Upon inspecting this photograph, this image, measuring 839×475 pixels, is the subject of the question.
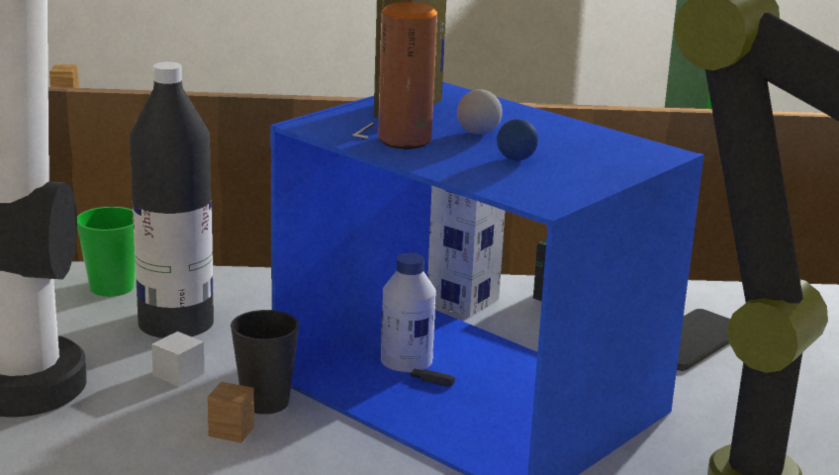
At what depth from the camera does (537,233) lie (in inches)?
83.73

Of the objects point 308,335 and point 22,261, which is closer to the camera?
point 22,261

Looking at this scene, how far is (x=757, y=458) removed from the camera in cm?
127.0

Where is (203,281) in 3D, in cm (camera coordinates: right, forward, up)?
(-24.7, 156.2, -5.0)

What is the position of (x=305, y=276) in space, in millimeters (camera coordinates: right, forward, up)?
(-123, 1476, -42)

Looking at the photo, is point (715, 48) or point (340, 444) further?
point (340, 444)

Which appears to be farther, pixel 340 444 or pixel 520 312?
pixel 520 312

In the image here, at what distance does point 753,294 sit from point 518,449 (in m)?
0.294

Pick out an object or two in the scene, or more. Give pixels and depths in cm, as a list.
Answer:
- bottle (171,211): 150.7 cm
- cup (265,356): 138.5 cm

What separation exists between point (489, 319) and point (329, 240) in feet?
0.847

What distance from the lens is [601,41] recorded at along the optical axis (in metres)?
4.585

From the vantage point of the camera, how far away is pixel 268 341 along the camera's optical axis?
137.7 centimetres

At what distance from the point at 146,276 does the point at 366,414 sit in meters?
0.316

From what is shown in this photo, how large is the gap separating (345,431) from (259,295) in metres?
0.339

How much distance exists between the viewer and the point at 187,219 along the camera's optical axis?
4.978 feet

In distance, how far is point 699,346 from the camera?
158.3 centimetres

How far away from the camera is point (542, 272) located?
66.31 inches

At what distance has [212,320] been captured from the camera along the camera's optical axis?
160.0 cm
